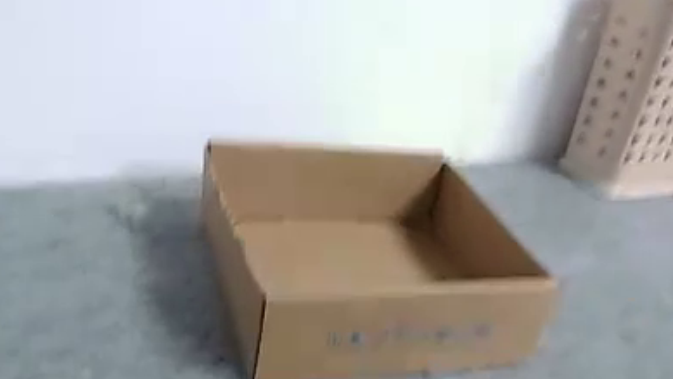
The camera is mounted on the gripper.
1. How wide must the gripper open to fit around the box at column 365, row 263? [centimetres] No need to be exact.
Around 17 cm, I'd say.
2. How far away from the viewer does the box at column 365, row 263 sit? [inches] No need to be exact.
It's 18 in away.
